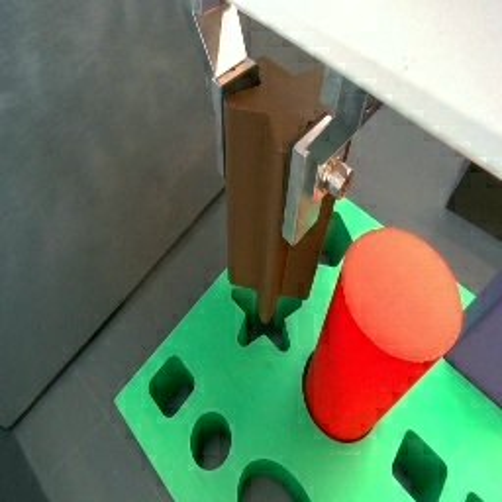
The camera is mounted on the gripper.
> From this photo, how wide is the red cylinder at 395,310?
4.8 centimetres or so.
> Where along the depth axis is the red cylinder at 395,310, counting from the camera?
About 12.5 centimetres.
